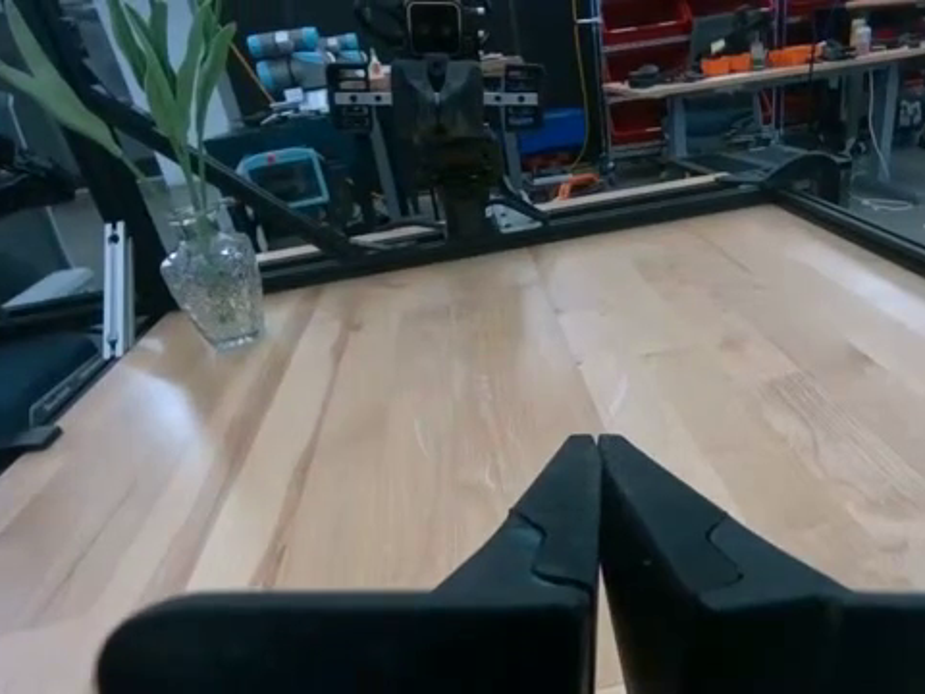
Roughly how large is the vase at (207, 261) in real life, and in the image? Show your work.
Actual size ≈ 12.4 cm
Edge pixels: (196, 214), (229, 347)
Size in the image = √((229 − 196)² + (347 − 214)²) = 137 px
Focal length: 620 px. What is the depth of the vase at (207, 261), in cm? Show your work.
Depth = focal length × actual size ÷ size in the image = 620 × 12.4 ÷ 137 = 56.1 cm
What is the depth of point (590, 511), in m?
0.07
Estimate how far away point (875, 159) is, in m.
3.63
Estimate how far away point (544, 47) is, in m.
4.33
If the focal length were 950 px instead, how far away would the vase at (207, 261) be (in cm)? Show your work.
Depth = focal length × actual size ÷ size in the image = 950 × 12.4 ÷ 137 = 86.0 cm
